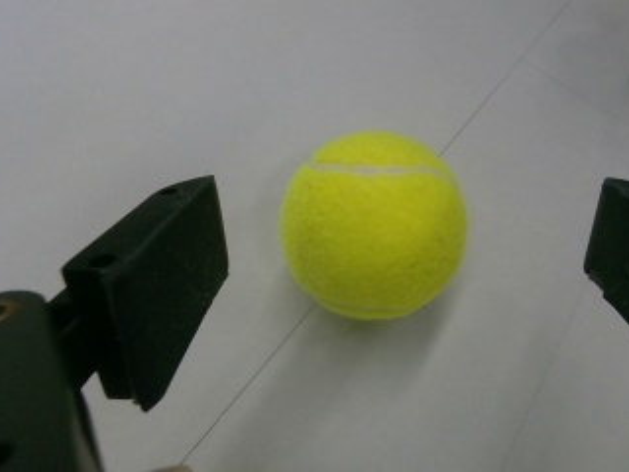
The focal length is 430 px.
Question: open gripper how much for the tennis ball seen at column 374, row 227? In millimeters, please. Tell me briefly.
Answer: Looks like 61 millimeters.

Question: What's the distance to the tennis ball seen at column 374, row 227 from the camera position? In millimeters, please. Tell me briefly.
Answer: Maybe 126 millimeters.

